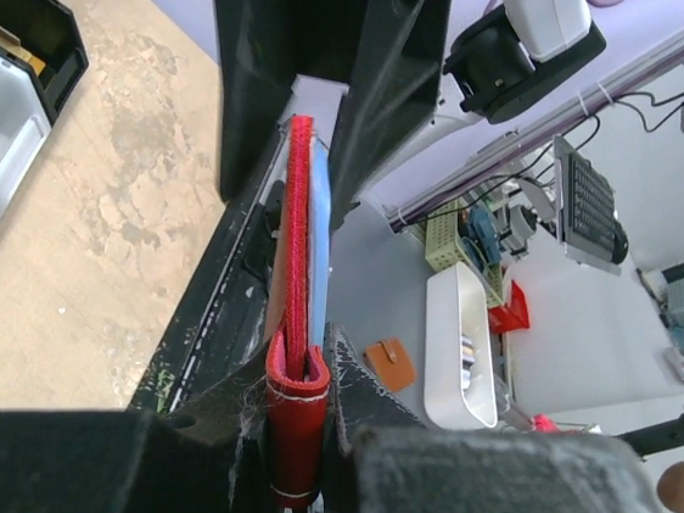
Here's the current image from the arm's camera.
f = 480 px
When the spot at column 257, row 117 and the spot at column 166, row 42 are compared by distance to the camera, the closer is the spot at column 257, row 117.
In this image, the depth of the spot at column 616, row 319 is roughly 274.8 cm.
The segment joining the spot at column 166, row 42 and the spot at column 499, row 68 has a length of 52.2 cm.
